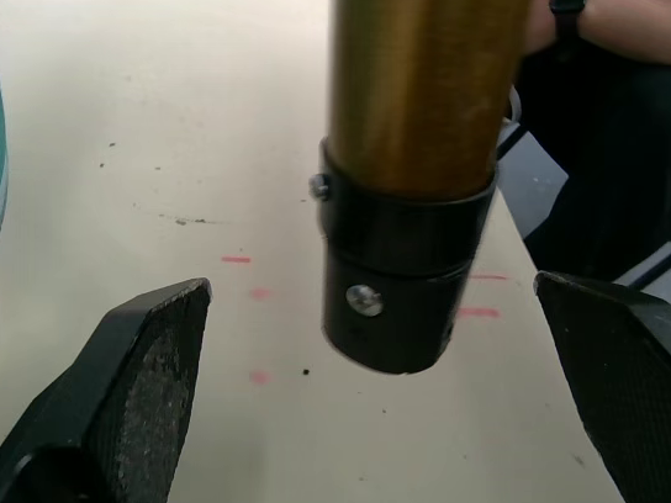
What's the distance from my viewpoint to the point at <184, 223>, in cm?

approximately 20.6 centimetres

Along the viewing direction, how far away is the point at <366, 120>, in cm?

approximately 6.7 centimetres

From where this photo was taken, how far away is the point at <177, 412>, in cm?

approximately 8.0 centimetres

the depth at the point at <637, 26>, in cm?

approximately 54.7 centimetres

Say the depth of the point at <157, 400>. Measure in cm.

approximately 7.2 centimetres

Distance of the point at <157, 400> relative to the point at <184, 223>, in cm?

approximately 14.4 centimetres

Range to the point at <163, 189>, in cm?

approximately 21.8 centimetres

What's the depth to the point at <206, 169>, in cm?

approximately 23.2 centimetres

